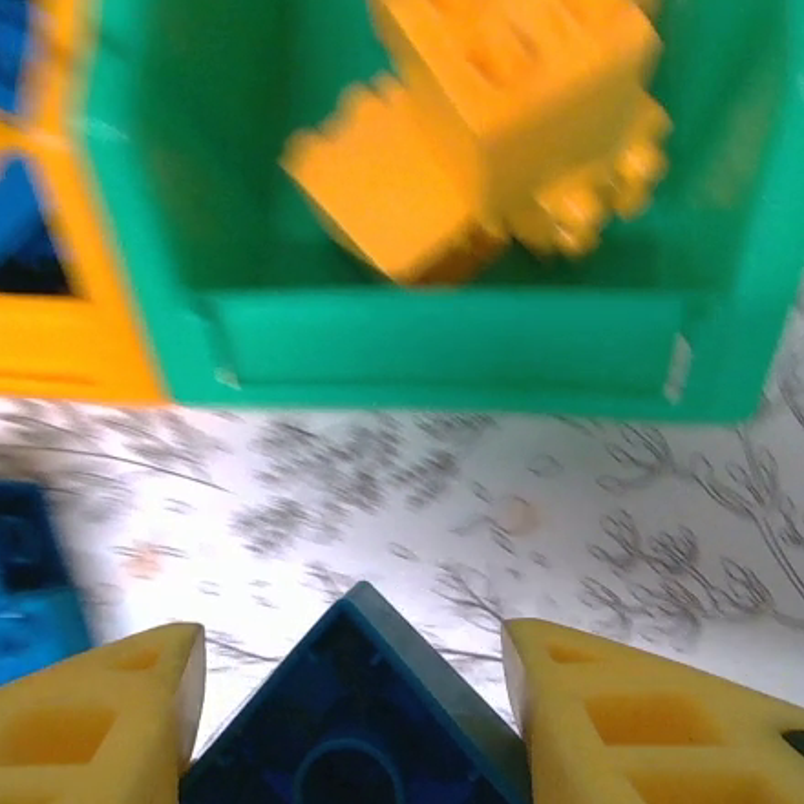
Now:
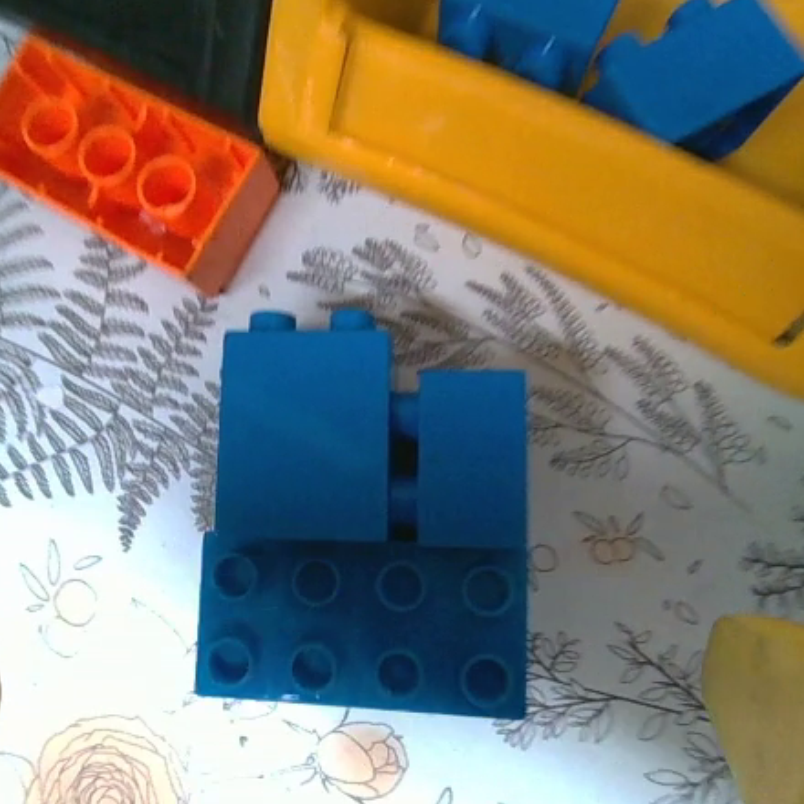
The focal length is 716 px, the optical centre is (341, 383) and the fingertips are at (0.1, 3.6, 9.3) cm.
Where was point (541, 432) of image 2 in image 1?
[73, 499]
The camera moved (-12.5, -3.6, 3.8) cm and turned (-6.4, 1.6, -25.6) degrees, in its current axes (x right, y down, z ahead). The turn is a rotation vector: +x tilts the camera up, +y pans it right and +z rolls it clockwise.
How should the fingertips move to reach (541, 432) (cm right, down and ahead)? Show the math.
Match in image 1: (73, 499)
Lens distortion: small
Corrected for the turn = (73, 499) rotated by (6.4, -1.6, 25.6) degrees = (45, 289)
Shift in x = 45 − 541 = -496 px
Pixels from centre = 45 − 341 = -296 px
Depth = (focal length × move right − pixels from centre × move ahead) ÷ shift = (716 × (-12.5) − (-296) × 3.8) ÷ (-496) = (-8950 − (-1124.8)) ÷ (-496) = -7825.2 ÷ (-496) = 15.8 cm
Right of the camera = (x − centre x) × depth ÷ focal length = (541 − 341) × 15.8 ÷ 716 = 4.4 cm
Down from the camera = (y − centre y) × depth ÷ focal length = (432 − 383) × 15.8 ÷ 716 = 1.1 cm
Offset = (right, down, depth) − fingertips = (4.4, 1.1, 15.8) − (0.1, 3.6, 9.3) = (4.3, -2.5, 6.5) cm
Between the fingers? no
